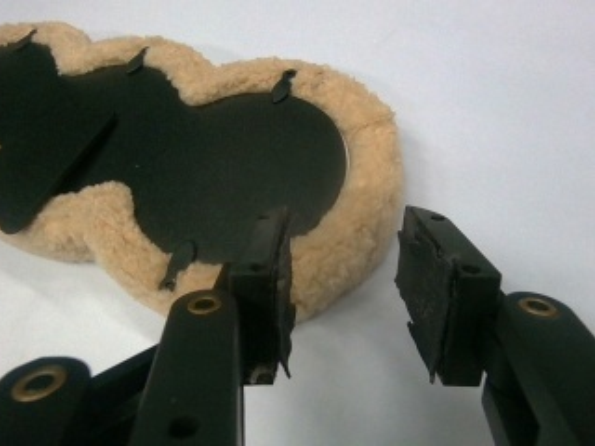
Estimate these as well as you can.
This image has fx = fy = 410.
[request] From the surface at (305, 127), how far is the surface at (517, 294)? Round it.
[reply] The distance is about 12 cm.
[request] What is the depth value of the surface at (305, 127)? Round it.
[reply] Looks like 17 cm.
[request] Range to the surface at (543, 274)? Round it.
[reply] Estimated at 15 cm.
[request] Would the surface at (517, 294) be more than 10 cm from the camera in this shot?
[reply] no
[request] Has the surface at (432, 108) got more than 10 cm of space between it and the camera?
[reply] yes
